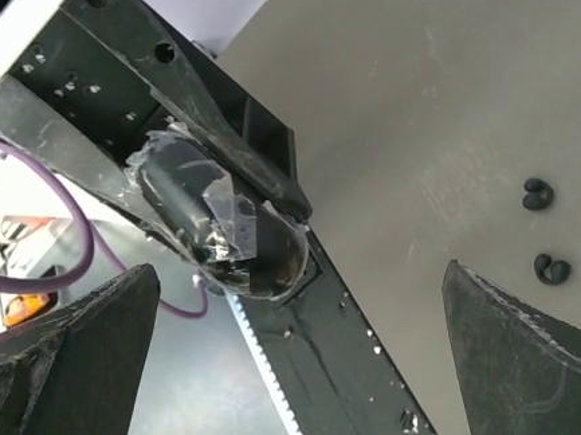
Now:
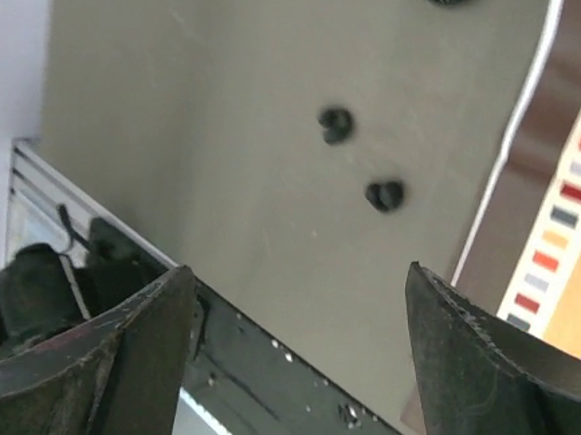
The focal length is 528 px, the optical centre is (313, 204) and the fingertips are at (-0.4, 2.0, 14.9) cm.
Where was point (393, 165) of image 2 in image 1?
[571, 250]
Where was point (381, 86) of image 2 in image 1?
out of view
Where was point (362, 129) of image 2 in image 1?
[559, 211]
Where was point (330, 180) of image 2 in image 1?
[503, 233]
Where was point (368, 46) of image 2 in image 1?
out of view
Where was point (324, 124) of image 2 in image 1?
[528, 189]
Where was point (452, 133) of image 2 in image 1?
out of view
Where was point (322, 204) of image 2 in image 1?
[485, 247]
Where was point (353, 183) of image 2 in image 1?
[524, 245]
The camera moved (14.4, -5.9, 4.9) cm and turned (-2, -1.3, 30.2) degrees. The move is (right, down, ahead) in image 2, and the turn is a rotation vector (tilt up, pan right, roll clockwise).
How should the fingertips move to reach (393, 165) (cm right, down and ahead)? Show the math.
Same point in image 1: (571, 250)
Lens distortion: small
With the camera's turn undone = (571, 250) rotated by (2, 1.3, -30.2) degrees = (569, 92)
Parallax in x = 569 - 393 = 176 px
Pixels from centre = 569 - 313 = 256 px
Depth = (focal length · move right - pixels from centre · move ahead) / parallax = (528 · 14.4 - 256 · 4.9) / 176 = (7603.2 - 1254.4) / 176 = 6348.8 / 176 = 36.1 cm
Right of the camera = (x - centre x) · depth / focal length = (393 - 313) · 36.1 / 528 = 5.5 cm
Down from the camera = (y - centre y) · depth / focal length = (165 - 204) · 36.1 / 528 = -2.7 cm
Offset = (right, down, depth) - fingertips = (5.5, -2.7, 36.1) - (-0.4, 2.0, 14.9) = (5.9, -4.7, 21.2) cm
Between the fingers? no
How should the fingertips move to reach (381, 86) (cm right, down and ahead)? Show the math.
Same point in image 1: out of view, so can't triangulate
Estimated depth ≈ 35.1 cm
Right of the camera = (x - centre x) · depth / focal length = (381 - 313) · 35.1 / 528 = 4.5 cm
Down from the camera = (y - centre y) · depth / focal length = (86 - 204) · 35.1 / 528 = -7.8 cm
Offset = (right, down, depth) - fingertips = (4.5, -7.8, 35.1) - (-0.4, 2.0, 14.9) = (4.9, -9.8, 20.2) cm
Between the fingers? no
